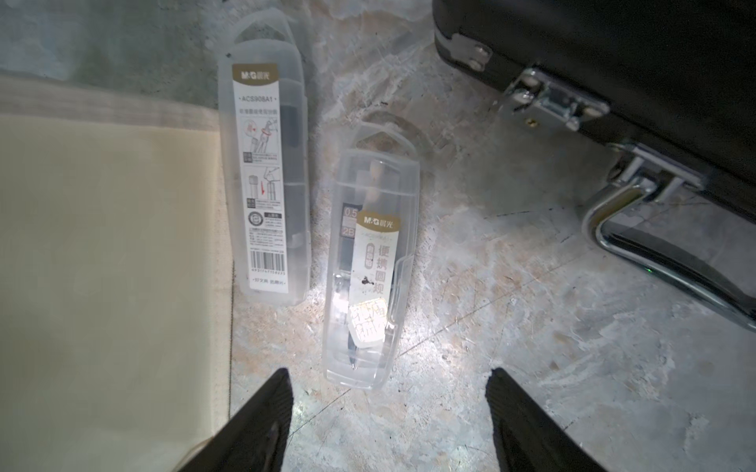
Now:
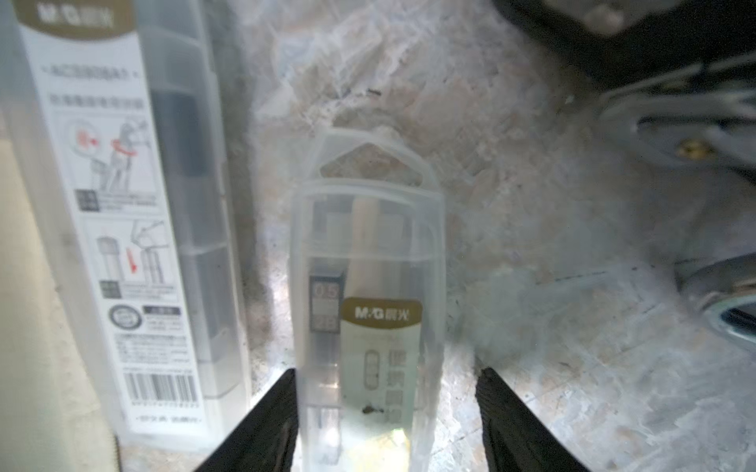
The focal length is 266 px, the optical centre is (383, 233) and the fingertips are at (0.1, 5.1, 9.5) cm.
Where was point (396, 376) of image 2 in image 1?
[382, 262]
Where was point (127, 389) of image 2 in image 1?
[251, 260]
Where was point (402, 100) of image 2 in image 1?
[399, 107]
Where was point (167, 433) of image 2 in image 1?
[267, 290]
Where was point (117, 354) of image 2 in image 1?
[249, 239]
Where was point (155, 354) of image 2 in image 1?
[266, 240]
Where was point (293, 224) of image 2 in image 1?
[338, 174]
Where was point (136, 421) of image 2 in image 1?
[252, 281]
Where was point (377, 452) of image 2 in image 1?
[367, 311]
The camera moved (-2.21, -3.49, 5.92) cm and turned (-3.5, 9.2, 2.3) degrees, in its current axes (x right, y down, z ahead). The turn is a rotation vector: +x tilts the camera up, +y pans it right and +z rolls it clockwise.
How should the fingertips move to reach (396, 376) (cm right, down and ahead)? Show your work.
Match in image 1: (382, 262)
Lens distortion: small
Corrected for the turn = (382, 262) rotated by (3.5, -9.2, -2.3) degrees = (340, 247)
Parallax in y = 247 - 376 = -129 px
Pixels from centre = 247 - 233 = 14 px
Depth = (focal length * move down - pixels from centre * move ahead) / parallax = (266 * (-3.49) - 14 * 5.92) / (-129) = (-928.34 - 82.88) / (-129) = -1011.22 / (-129) = 7.8 cm
Right of the camera ~ 0.4 cm
Down from the camera ~ 3.9 cm
Offset = (right, down, depth) - fingertips = (0.4, 3.9, 7.8) - (0.1, 5.1, 9.5) = (0.3, -1.2, -1.7) cm
Is that point where the fingertips would close? maybe
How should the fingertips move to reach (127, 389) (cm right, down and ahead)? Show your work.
Match in image 1: (251, 260)
Lens distortion: small
Corrected for the turn = (251, 260) rotated by (3.5, -9.2, -2.3) degrees = (195, 252)
Parallax in y = 252 - 389 = -137 px
Pixels from centre = 252 - 233 = 19 px
Depth = (focal length * move down - pixels from centre * move ahead) / parallax = (266 * (-3.49) - 19 * 5.92) / (-137) = (-928.34 - 112.48) / (-137) = -1040.82 / (-137) = 7.6 cm
Right of the camera ~ -7.3 cm
Down from the camera ~ 4.2 cm
Offset = (right, down, depth) - fingertips = (-7.3, 4.2, 7.6) - (0.1, 5.1, 9.5) = (-7.4, -0.9, -1.9) cm
Is that point where the fingertips would close? no
